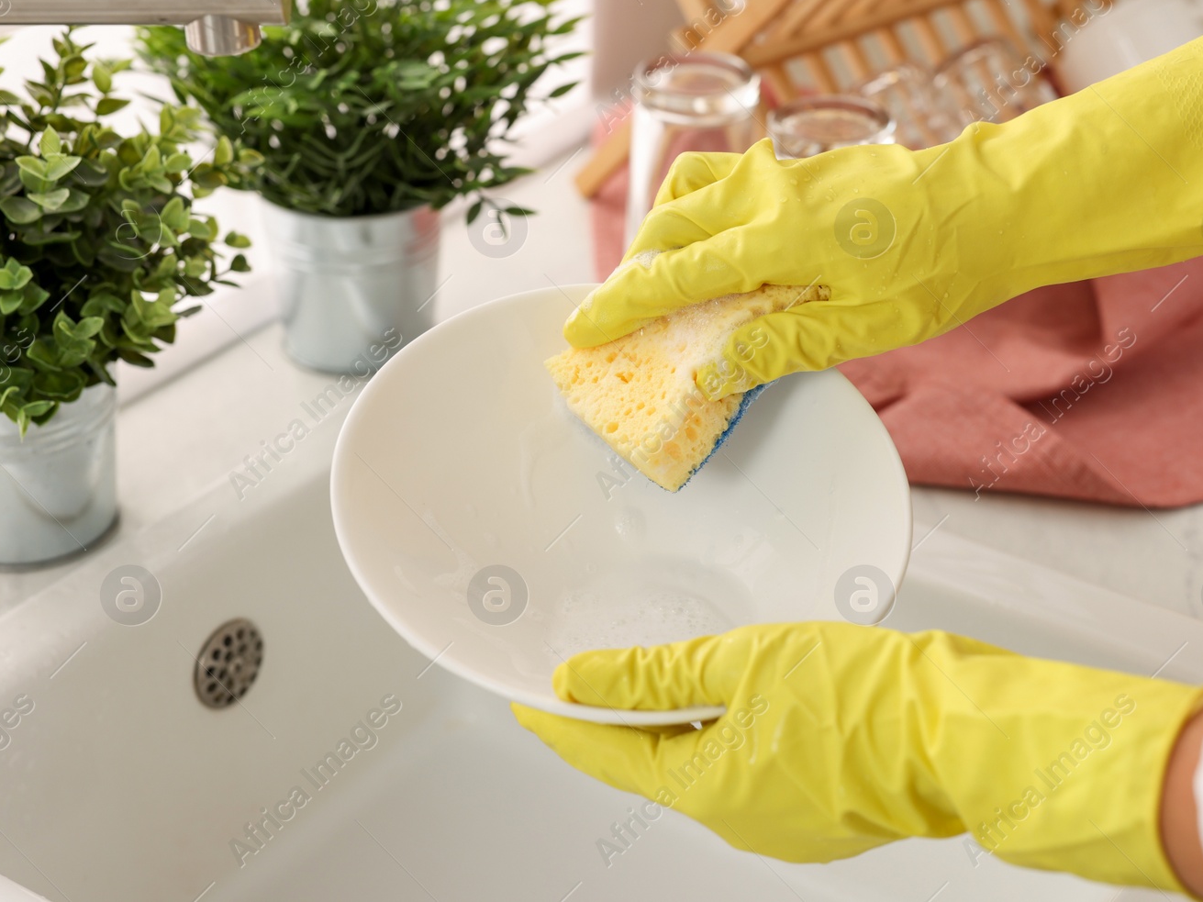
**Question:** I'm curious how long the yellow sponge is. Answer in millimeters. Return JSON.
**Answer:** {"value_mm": 93}

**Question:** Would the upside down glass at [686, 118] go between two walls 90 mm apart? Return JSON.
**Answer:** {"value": true}

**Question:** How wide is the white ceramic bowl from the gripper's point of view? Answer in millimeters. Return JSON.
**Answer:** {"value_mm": 205}

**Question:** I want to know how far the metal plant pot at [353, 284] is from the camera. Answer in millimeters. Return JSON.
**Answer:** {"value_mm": 798}

